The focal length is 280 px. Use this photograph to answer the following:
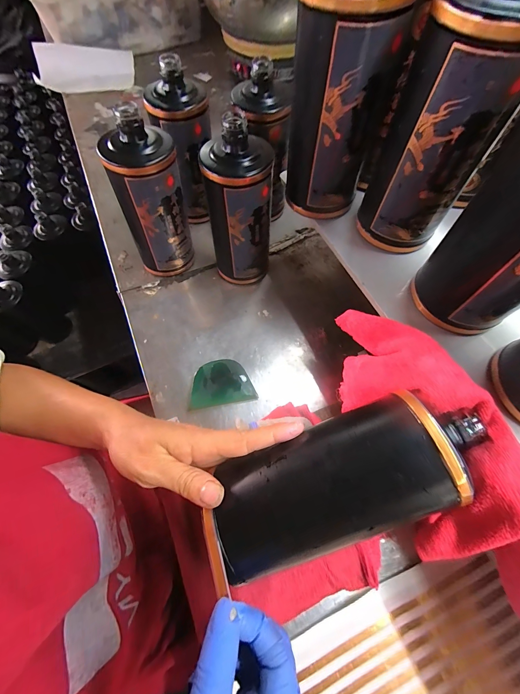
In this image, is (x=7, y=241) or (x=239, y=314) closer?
(x=239, y=314)

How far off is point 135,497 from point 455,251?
411 mm

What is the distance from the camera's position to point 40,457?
0.795ft

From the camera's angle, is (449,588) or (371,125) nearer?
(371,125)

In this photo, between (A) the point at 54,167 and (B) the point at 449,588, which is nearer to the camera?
(B) the point at 449,588

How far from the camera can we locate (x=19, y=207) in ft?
2.31

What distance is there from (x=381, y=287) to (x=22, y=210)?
900 millimetres

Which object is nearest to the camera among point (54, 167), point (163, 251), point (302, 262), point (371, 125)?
point (371, 125)

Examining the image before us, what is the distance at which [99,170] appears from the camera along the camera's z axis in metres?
0.52

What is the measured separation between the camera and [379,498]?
18.7 centimetres

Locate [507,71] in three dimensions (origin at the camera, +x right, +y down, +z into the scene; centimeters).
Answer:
(14.5, -16.2, 16.2)

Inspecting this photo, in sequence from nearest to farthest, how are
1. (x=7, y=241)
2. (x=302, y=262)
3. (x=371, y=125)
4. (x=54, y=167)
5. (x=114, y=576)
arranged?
1. (x=371, y=125)
2. (x=114, y=576)
3. (x=302, y=262)
4. (x=7, y=241)
5. (x=54, y=167)

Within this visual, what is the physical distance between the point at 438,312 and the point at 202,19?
92.9 cm

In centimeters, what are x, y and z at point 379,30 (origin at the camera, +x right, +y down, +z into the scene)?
(8.2, -21.8, 18.8)

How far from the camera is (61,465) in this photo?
251 millimetres

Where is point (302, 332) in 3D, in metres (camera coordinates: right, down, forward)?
(0.058, -0.020, 0.385)

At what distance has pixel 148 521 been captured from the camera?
33.7 centimetres

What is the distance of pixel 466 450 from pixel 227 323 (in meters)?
0.29

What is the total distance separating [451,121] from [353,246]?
122mm

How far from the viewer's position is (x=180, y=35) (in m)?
0.69

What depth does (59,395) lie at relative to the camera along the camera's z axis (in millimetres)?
267

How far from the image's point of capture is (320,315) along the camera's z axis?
39.6 centimetres

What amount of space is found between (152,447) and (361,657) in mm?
262
